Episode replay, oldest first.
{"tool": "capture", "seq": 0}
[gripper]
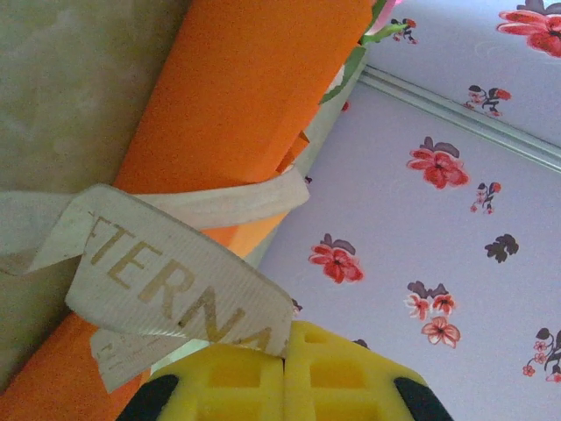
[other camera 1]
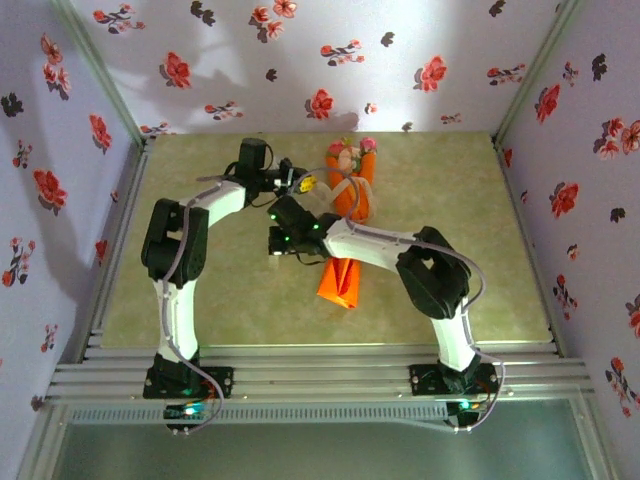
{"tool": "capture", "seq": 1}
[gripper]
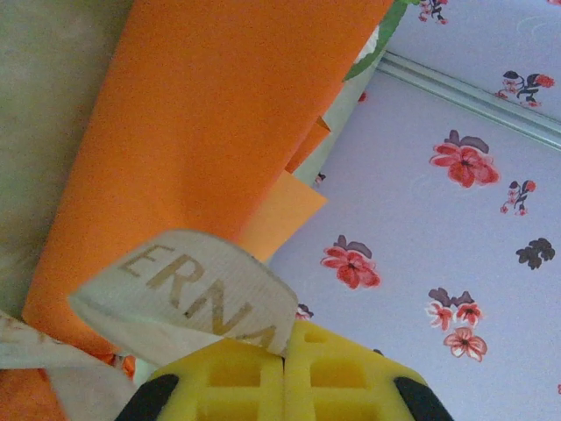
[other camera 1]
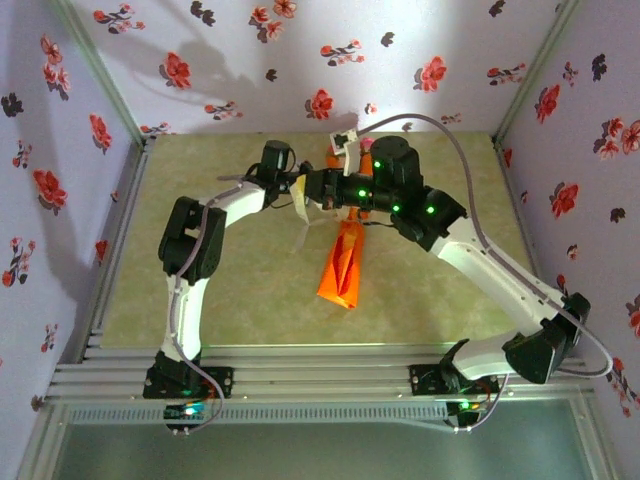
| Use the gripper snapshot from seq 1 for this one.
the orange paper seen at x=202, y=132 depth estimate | 10.8 centimeters |
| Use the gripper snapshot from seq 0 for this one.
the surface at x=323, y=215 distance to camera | 72.2 centimeters |
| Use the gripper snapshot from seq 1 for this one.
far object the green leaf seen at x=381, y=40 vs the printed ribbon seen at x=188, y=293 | the green leaf |
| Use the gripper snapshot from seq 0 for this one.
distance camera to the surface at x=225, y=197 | 16.0 centimeters |
